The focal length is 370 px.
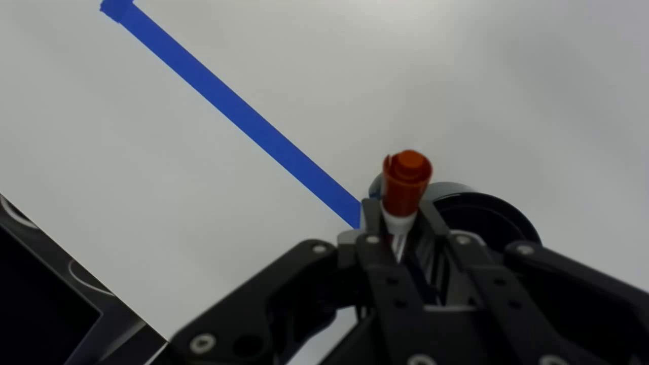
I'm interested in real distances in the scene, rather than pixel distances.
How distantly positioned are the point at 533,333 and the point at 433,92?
0.937 feet

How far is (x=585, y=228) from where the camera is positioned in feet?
1.083

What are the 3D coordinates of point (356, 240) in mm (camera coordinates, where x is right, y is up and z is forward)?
(10, -19, 128)

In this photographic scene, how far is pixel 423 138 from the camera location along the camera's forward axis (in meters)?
0.341

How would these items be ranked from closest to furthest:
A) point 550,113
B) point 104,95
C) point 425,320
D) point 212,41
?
point 425,320, point 550,113, point 212,41, point 104,95

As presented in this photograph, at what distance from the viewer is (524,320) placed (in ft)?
0.270

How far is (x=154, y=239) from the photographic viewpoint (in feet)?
1.316

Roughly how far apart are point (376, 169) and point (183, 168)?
198mm

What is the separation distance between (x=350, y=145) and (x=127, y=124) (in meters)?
0.234

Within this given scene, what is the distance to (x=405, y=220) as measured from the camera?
155 mm

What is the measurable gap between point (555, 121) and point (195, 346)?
0.342m

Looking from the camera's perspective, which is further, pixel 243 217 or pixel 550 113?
pixel 243 217

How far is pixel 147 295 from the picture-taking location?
16.27 inches

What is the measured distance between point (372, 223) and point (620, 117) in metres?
0.294

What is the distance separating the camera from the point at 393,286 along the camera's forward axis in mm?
96

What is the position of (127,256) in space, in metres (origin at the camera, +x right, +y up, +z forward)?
(-0.220, -0.080, 0.410)

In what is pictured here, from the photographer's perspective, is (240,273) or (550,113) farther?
(240,273)

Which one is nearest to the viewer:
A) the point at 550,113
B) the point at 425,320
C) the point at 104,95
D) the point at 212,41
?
the point at 425,320

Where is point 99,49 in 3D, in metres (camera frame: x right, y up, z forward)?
(-0.233, 0.137, 0.380)

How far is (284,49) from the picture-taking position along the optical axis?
1.146ft

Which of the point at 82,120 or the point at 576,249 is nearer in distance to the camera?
the point at 576,249

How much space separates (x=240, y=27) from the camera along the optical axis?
353mm

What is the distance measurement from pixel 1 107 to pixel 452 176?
0.482 metres
